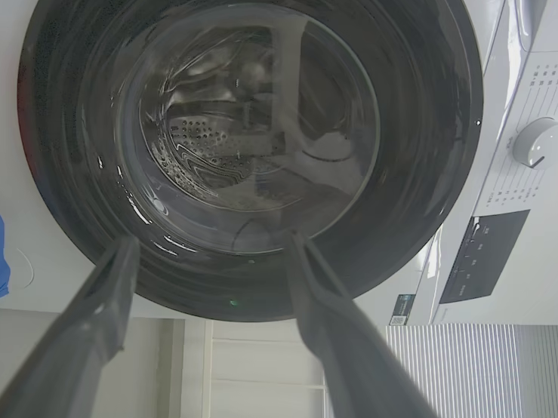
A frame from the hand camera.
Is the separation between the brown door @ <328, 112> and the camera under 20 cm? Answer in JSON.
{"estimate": null}
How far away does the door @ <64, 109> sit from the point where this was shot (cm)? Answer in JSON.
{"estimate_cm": 37.5}
